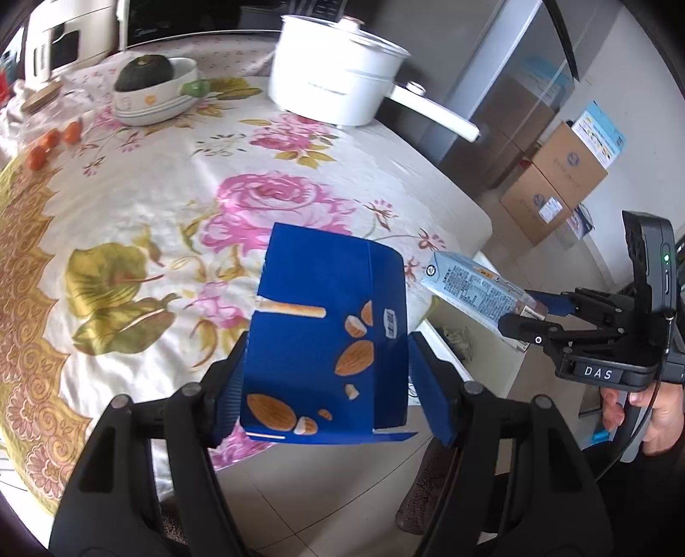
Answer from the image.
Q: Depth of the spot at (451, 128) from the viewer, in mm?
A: about 434 mm
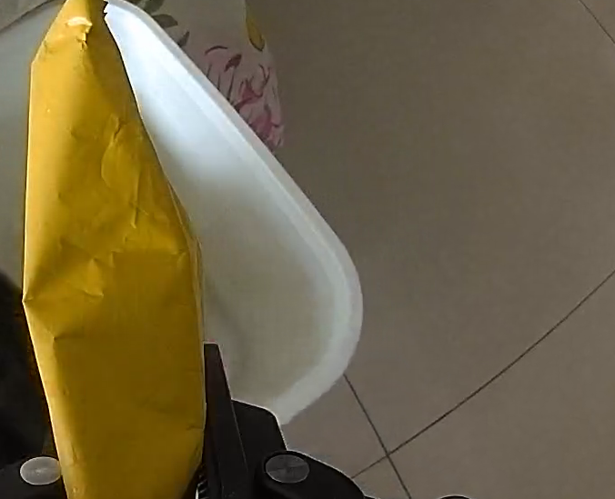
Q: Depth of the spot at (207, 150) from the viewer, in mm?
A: about 261 mm
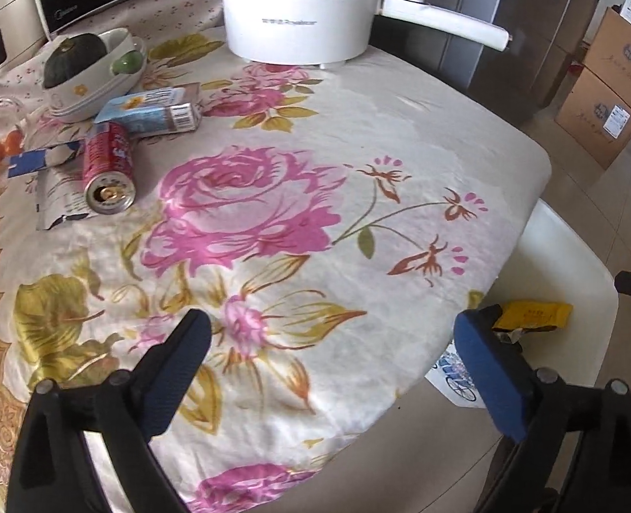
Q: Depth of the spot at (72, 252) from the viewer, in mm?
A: about 209 mm
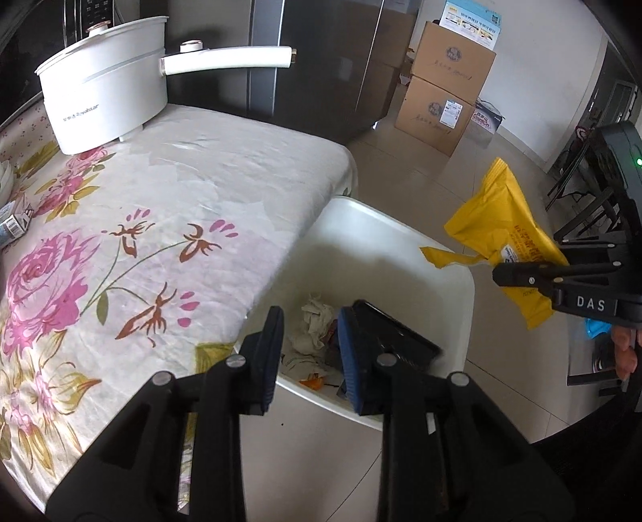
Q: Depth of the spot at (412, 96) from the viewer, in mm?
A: about 898 mm
